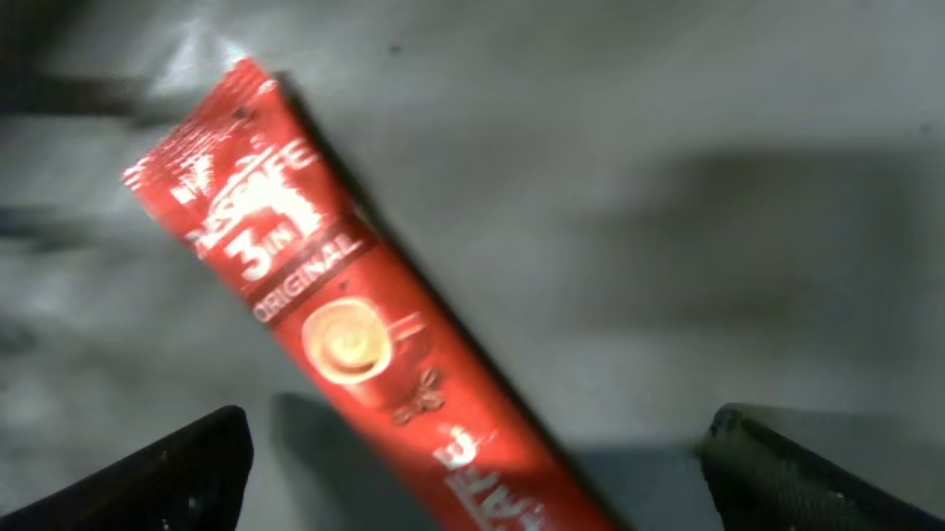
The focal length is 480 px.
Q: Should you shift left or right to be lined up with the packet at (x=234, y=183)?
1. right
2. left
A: 2
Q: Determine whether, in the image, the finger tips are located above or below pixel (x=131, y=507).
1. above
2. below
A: 1
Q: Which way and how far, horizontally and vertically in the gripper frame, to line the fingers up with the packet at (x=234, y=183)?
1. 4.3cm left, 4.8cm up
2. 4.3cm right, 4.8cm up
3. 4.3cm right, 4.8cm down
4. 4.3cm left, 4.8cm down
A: 1
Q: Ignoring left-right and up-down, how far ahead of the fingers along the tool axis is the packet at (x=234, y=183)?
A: 1.3cm
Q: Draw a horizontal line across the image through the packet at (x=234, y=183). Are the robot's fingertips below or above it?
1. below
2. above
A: 1
